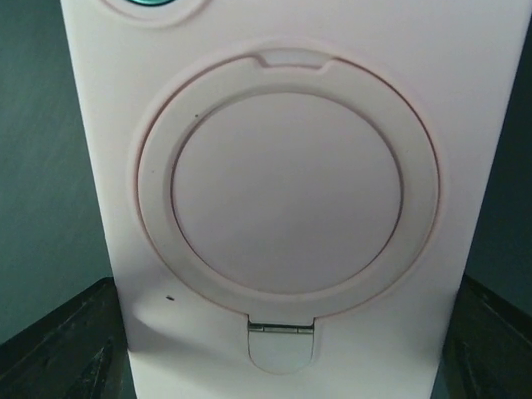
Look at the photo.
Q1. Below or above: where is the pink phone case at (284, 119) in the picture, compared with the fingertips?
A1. above

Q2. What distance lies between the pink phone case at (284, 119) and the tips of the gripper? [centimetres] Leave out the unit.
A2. 4.9

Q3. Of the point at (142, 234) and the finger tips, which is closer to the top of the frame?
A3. the point at (142, 234)

